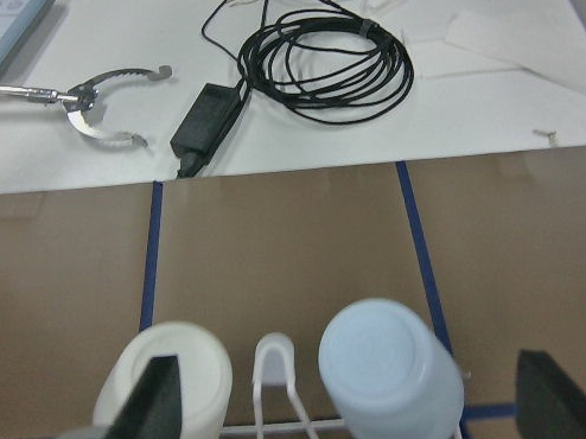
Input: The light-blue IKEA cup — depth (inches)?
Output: approximately 10.5 inches
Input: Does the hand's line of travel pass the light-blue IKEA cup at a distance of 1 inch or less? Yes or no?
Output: no
